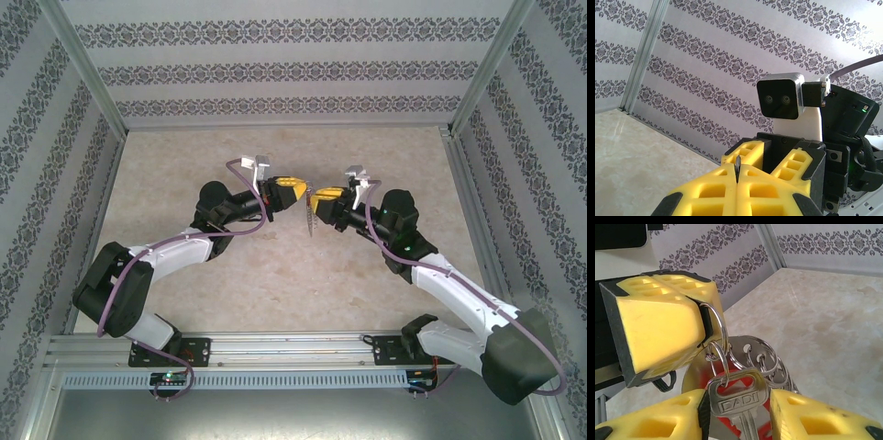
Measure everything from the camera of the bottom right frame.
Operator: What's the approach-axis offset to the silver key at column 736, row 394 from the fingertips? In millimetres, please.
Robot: 16 mm
